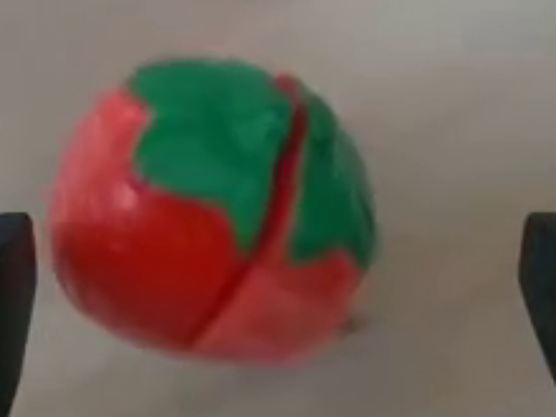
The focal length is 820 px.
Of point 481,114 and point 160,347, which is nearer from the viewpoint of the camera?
point 160,347

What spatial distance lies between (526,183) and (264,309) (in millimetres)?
60

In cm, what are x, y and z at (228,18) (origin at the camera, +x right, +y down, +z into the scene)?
(-0.8, -3.2, 13.4)

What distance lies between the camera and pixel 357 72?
0.450ft

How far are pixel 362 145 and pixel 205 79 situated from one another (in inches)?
1.68

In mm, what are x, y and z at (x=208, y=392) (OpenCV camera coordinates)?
(-12, 32, 148)

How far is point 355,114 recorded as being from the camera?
139 millimetres

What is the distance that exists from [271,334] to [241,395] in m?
0.043

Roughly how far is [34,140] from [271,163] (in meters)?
0.054

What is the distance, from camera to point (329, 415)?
0.492 ft

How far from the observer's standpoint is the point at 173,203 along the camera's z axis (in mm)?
99

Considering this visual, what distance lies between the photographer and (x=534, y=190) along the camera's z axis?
0.143 metres

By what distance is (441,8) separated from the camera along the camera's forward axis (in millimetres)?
136

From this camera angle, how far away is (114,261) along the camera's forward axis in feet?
0.331

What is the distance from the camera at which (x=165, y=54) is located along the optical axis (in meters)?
0.135

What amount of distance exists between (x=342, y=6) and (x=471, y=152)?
33mm

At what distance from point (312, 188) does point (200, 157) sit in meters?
0.015

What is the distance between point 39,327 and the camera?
0.474ft

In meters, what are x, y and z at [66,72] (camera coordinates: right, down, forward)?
(-0.036, -0.023, 0.135)
